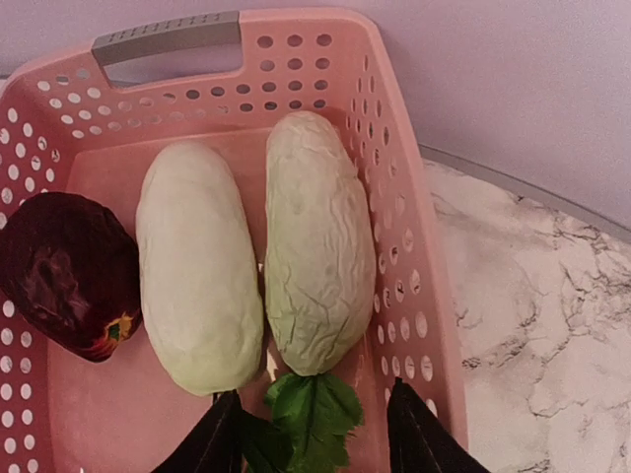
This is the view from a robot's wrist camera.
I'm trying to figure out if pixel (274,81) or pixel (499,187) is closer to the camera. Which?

Pixel (274,81).

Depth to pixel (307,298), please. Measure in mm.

130mm.

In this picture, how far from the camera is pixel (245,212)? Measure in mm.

191mm.

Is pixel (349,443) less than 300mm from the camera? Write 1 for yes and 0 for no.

1

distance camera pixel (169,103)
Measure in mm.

179mm.

